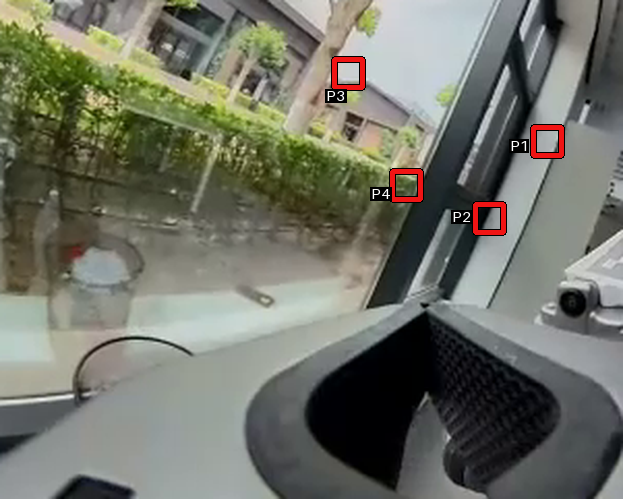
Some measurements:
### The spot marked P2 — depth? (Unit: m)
1.687m.

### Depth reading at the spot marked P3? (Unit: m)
0.718m.

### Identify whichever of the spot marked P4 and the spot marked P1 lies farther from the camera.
The spot marked P1.

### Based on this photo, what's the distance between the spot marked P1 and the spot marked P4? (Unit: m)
1.114m.

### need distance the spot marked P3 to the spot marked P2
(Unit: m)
1.411m.

